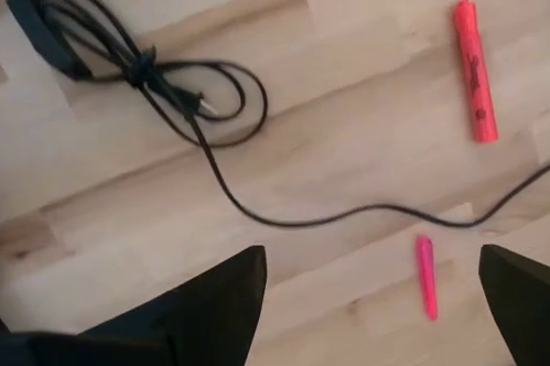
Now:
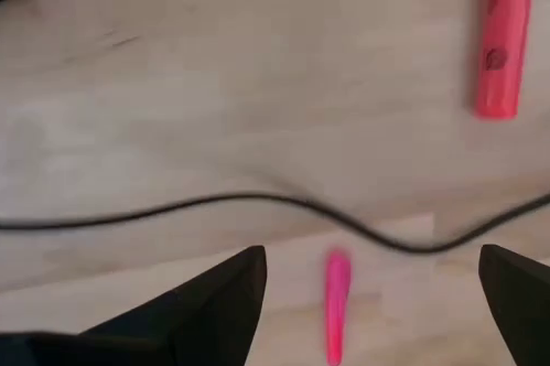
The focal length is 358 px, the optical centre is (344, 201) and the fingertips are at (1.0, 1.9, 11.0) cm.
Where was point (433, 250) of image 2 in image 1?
[475, 224]
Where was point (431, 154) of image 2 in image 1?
[459, 168]
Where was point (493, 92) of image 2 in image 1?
[484, 130]
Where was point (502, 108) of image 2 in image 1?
[490, 137]
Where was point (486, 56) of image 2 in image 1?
[476, 113]
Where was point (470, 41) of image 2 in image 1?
[465, 108]
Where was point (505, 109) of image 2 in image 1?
[492, 137]
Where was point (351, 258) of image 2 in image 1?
[429, 239]
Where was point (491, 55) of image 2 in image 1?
[478, 112]
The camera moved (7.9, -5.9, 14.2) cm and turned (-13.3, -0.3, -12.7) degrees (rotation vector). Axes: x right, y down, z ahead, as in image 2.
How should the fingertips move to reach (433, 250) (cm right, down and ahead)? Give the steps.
In image 1: (475, 224)
Lens distortion: small
With the camera's turn undone = (475, 224) rotated by (13.3, 0.3, 12.7) degrees = (478, 170)
Parallax in y = 170 - 250 = -80 px
Pixels from centre = 170 - 201 = -31 px
Depth = (focal length · move down - pixels from centre · move ahead) / parallax = (358 · (-5.9) - (-31) · 14.2) / (-80) = (-2112.2 - (-440.2)) / (-80) = -1672 / (-80) = 20.9 cm
Right of the camera = (x - centre x) · depth / focal length = (433 - 344) · 20.9 / 358 = 5.2 cm
Down from the camera = (y - centre y) · depth / focal length = (250 - 201) · 20.9 / 358 = 2.9 cm
Offset = (right, down, depth) - fingertips = (5.2, 2.9, 20.9) - (1.0, 1.9, 11.0) = (4.2, 1.0, 9.9) cm
Is that point where the fingertips would close? no
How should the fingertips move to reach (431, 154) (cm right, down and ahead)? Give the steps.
In image 1: (459, 168)
Lens distortion: small
With the camera's turn undone = (459, 168) rotated by (13.3, 0.3, 12.7) degrees = (480, 110)
Parallax in x = 480 - 431 = 49 px
Pixels from centre = 480 - 344 = 136 px
Depth = (focal length · move right - pixels from centre · move ahead) / parallax = (358 · 7.9 - 136 · 14.2) / 49 = (2828.2 - 1931.2) / 49 = 897 / 49 = 18.3 cm
Right of the camera = (x - centre x) · depth / focal length = (431 - 344) · 18.3 / 358 = 4.4 cm
Down from the camera = (y - centre y) · depth / focal length = (154 - 201) · 18.3 / 358 = -2.4 cm
Offset = (right, down, depth) - fingertips = (4.4, -2.4, 18.3) - (1.0, 1.9, 11.0) = (3.4, -4.3, 7.3) cm
Is that point where the fingertips would close? no
